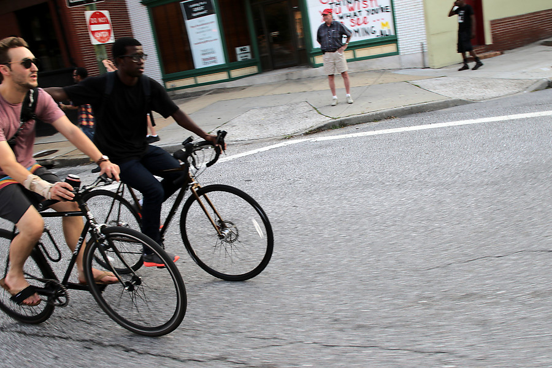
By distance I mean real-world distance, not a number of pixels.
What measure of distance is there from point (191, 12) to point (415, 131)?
10847mm

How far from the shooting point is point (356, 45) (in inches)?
580

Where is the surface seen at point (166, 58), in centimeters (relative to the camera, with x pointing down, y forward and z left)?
(-444, 1688, 388)

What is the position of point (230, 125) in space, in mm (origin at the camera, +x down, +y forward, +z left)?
(-1257, 10227, 967)

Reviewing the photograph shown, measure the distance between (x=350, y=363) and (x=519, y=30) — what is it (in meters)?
15.8

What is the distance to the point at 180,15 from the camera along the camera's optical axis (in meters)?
16.2

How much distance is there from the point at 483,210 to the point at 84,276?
3.44 meters

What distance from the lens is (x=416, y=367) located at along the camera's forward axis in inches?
98.0

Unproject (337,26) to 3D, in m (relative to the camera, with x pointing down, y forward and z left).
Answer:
(-3.48, 10.53, -1.36)

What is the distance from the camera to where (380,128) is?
848cm

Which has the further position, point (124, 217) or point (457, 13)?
point (457, 13)

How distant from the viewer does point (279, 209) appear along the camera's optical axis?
5.17 m

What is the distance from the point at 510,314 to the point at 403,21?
12887 millimetres

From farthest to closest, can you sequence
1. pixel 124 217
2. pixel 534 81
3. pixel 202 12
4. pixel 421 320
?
pixel 202 12, pixel 534 81, pixel 124 217, pixel 421 320

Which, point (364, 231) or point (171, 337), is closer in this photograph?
point (171, 337)

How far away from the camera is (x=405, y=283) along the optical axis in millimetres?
3344

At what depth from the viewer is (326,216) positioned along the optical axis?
4785 mm

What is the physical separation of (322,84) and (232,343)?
11151mm

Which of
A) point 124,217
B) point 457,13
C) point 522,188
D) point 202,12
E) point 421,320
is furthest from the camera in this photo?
point 202,12

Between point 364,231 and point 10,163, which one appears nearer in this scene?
point 10,163

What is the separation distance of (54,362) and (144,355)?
0.59 m

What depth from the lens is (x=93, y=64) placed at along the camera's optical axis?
14.6 meters

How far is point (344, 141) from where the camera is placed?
7.86 meters
